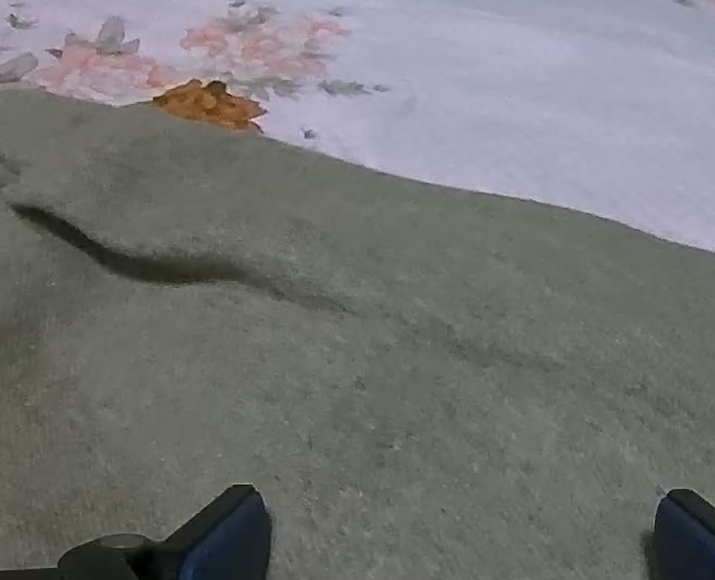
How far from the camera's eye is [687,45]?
0.522 m

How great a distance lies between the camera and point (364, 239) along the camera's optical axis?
0.802ft

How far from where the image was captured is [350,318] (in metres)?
0.206

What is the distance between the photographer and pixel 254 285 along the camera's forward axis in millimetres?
206

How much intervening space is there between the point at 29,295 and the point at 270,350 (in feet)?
0.198

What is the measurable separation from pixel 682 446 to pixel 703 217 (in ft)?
0.524

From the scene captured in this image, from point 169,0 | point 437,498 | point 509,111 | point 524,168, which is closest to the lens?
point 437,498

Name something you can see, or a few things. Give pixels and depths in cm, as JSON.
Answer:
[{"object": "pink floral bedsheet", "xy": [463, 10], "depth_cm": 50.4}]

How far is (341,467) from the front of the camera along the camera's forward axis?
0.591ft

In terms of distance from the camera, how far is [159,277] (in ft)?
0.666

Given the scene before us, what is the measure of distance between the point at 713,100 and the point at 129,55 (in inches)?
12.92

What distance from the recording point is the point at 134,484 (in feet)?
0.534

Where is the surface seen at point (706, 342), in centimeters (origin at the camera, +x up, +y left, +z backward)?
(-1.6, -10.6, -23.6)

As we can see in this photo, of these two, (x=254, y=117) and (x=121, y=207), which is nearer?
(x=121, y=207)

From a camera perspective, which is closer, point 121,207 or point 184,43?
point 121,207

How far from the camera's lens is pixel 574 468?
0.630ft

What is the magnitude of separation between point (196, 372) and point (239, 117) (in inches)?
7.53

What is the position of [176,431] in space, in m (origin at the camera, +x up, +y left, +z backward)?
(-0.030, 0.040, -0.175)
